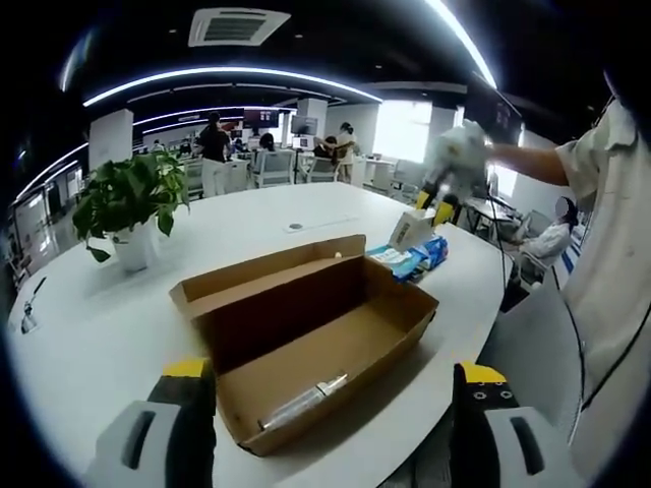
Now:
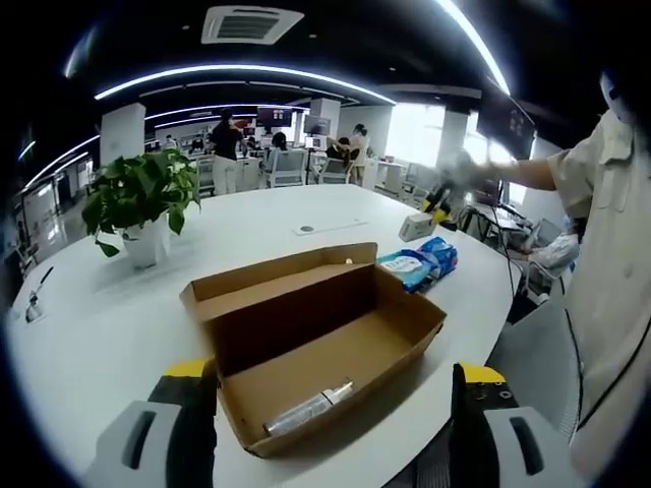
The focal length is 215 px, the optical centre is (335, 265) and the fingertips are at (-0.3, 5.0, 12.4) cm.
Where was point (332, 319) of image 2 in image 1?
[323, 313]
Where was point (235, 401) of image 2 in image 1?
[229, 398]
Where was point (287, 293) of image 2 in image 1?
[275, 287]
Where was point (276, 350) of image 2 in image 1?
[269, 345]
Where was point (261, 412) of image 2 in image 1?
[256, 408]
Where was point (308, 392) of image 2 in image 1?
[303, 385]
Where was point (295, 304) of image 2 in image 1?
[285, 298]
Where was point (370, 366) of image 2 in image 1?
[364, 357]
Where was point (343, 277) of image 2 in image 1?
[332, 269]
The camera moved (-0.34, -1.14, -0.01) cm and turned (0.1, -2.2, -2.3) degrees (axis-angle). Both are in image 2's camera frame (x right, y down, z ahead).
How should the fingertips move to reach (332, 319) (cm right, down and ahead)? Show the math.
In image 1: (323, 313)
Lens distortion: small
With the camera's turn undone = (323, 313) rotated by (-0.1, 2.2, 2.3) degrees = (329, 313)
Shift in y = 313 - 319 = -6 px, too small to triangulate
Estimated depth ~ 35.0 cm
Right of the camera ~ -0.6 cm
Down from the camera ~ 9.0 cm
From the fingertips = (right, down, depth) - fingertips = (-0.6, 9.0, 35.0) - (-0.3, 5.0, 12.4) = (-0.3, 4.0, 22.6) cm
If I closed now, would that point be between the fingertips? no
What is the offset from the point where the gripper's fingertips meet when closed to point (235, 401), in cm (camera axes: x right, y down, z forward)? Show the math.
In image 1: (229, 398)
Lens distortion: too large to triangulate
Estimated depth ~ 21.1 cm
Right of the camera ~ -12.7 cm
Down from the camera ~ 17.2 cm
From the fingertips = (right, down, depth) - fingertips = (-12.7, 17.2, 21.1) - (-0.3, 5.0, 12.4) = (-12.4, 12.2, 8.7) cm
If I closed now, would that point be between the fingertips? no
